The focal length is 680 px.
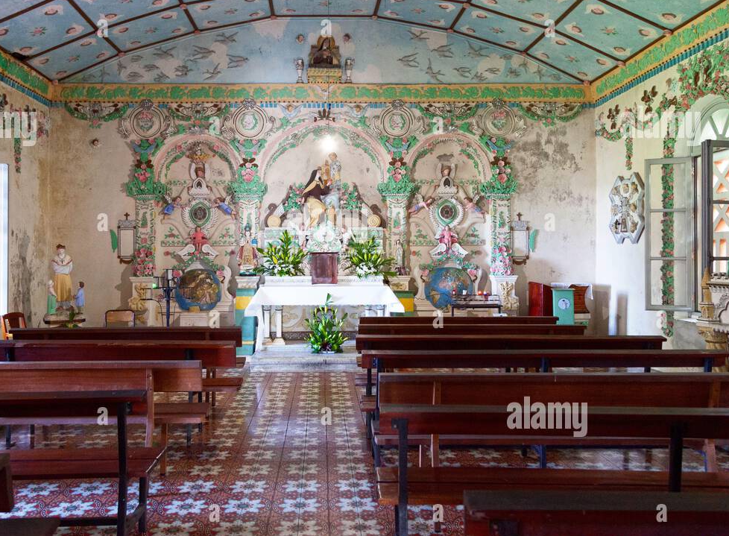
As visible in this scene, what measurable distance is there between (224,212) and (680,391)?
1072cm

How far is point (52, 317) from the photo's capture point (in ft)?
37.4

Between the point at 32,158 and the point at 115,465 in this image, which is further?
the point at 32,158

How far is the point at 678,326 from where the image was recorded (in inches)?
425

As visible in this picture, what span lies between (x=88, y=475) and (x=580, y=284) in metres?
11.8

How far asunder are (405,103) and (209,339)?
8154 mm

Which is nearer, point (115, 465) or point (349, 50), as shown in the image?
point (115, 465)

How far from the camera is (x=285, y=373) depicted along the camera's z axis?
387 inches

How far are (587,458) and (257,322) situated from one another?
6.46m

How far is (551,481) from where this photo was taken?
12.4 ft

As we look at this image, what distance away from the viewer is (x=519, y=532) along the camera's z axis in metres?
2.42

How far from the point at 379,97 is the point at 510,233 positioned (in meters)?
3.83

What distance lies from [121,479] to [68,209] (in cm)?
1087

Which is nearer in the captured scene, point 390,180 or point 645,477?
point 645,477

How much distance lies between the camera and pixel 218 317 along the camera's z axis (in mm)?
13531

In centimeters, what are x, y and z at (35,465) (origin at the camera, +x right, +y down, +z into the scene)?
(-191, 115, 388)

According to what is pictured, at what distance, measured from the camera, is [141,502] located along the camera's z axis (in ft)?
13.3

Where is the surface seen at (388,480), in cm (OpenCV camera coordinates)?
(13, 119, 386)

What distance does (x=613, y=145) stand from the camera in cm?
1329

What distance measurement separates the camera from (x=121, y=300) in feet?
44.1

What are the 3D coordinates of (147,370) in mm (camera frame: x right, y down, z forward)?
(-1410, 664, 4381)
